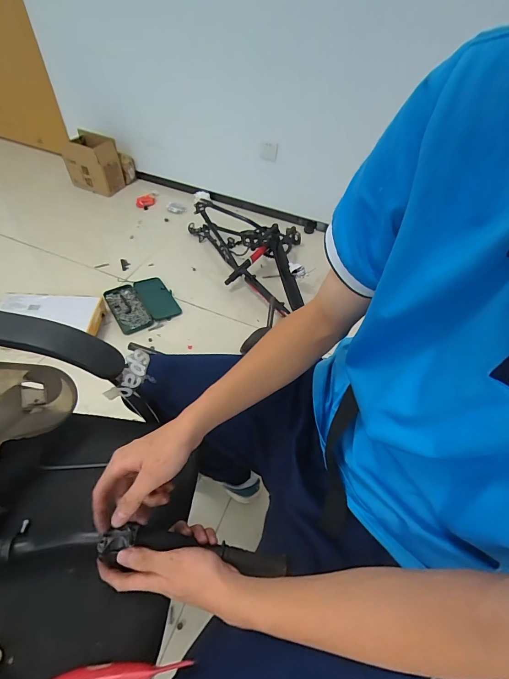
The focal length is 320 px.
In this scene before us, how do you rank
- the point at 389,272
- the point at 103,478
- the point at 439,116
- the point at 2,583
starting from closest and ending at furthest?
the point at 439,116 < the point at 389,272 < the point at 103,478 < the point at 2,583

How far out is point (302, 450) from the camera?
1.560 feet

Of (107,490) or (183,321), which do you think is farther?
(183,321)

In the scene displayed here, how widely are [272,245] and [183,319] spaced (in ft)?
1.762

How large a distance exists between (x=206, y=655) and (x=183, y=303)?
1.131m

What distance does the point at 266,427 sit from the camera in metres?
0.515

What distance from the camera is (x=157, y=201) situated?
1746mm

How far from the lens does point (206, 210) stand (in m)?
1.459

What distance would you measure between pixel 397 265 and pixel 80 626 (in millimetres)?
513

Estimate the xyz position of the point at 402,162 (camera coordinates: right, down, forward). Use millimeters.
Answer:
(113, -135, 248)

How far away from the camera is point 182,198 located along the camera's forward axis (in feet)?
5.809

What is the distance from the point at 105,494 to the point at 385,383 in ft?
1.078

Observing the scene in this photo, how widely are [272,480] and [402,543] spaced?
0.189 m

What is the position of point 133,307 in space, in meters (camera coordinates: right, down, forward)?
(-0.484, -0.127, 1.293)

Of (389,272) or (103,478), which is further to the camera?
(103,478)

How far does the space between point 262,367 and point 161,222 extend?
58.98 inches

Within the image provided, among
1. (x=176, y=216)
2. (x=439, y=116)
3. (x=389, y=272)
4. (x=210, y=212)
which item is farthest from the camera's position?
(x=176, y=216)

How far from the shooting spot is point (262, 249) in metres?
1.396

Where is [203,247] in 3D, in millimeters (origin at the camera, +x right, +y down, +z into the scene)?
(-247, -448, 1579)

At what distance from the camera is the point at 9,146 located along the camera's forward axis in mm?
2009

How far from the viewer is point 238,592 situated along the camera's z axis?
32.4 cm

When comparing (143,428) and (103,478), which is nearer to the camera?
(103,478)

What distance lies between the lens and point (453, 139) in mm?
212
